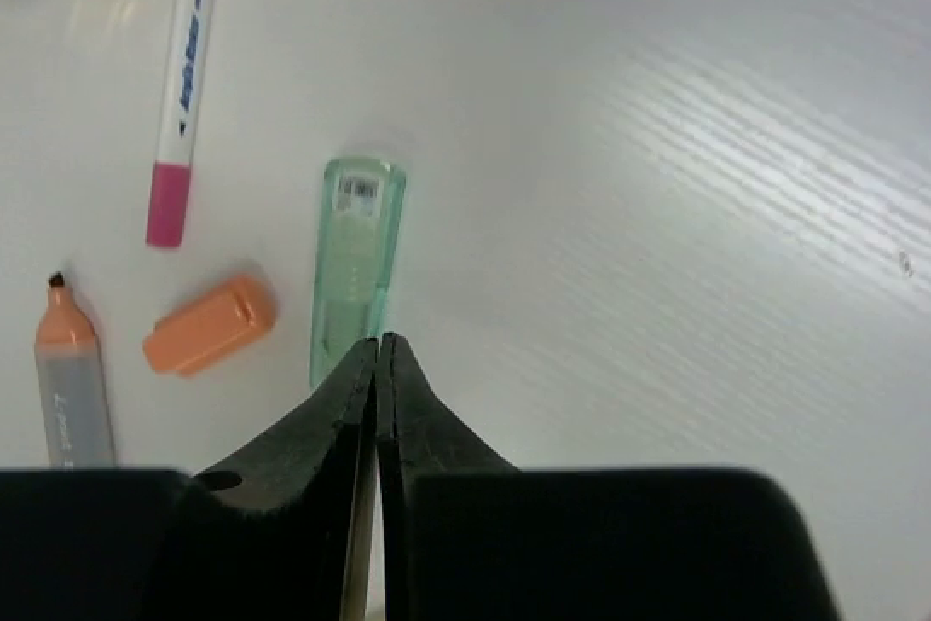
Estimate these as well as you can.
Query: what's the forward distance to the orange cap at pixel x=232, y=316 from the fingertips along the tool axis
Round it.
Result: Still 5 cm.
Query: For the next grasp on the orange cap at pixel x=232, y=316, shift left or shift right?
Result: I'm going with left.
